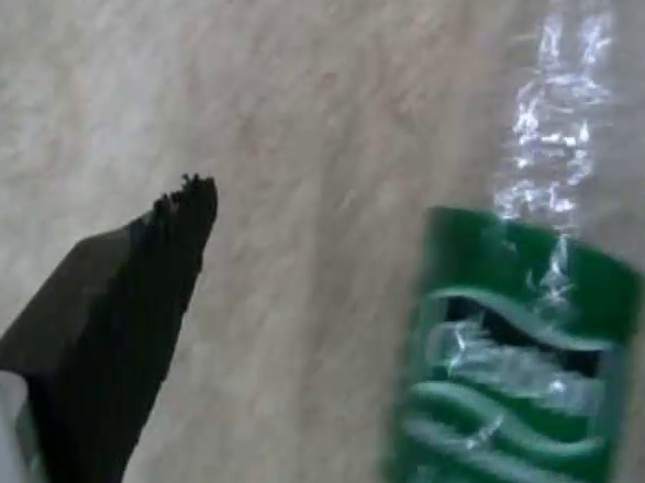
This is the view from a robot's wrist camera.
Need to know the nearer one: the spot at [57, 346] or the spot at [92, 60]. Tell me briefly.
The spot at [57, 346] is closer.
How far is the spot at [390, 221] from me, looking through this camera? Tell me briefly.
Roughly 19.6 centimeters.
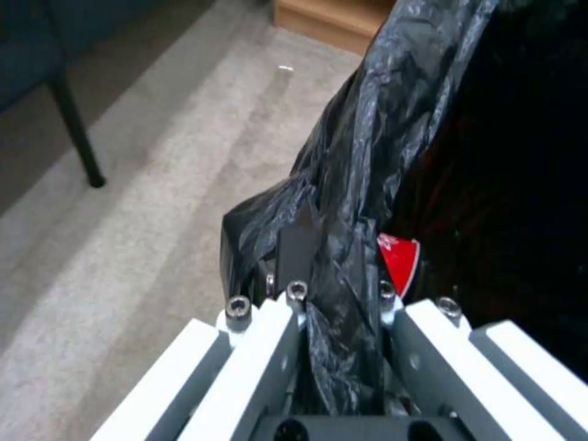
Need to know the nearer one: the spot at [512, 237] or the spot at [328, 271]. Tell me briefly.
The spot at [328, 271] is closer.
How far is the spot at [335, 332] from me, looking through this camera? Tell me briefly.
Roughly 9.0 centimeters.
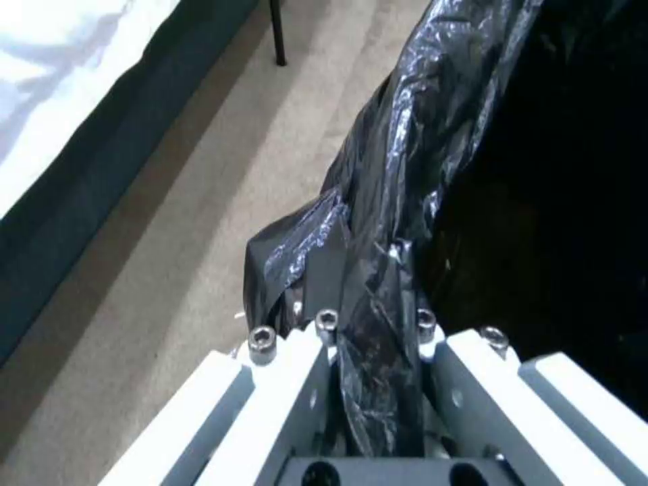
Need to know the nearer one: the spot at [314, 107] or the spot at [368, 403]. Tell me briefly.
The spot at [368, 403] is closer.
How far is the spot at [118, 370] from me, looking through this camera? Tell me briefly.
Roughly 52.2 centimeters.
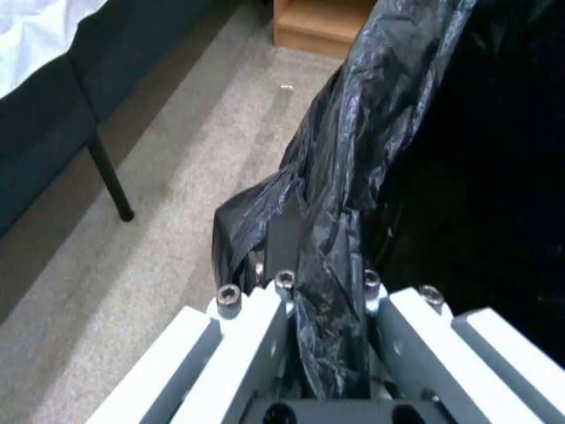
Need to know the nearer one: the spot at [418, 72] or the spot at [16, 366]. Tell me briefly.
The spot at [418, 72] is closer.
How far is the spot at [111, 136] from me, looking through this camera? Tell me briefly.
Roughly 78.6 centimeters.
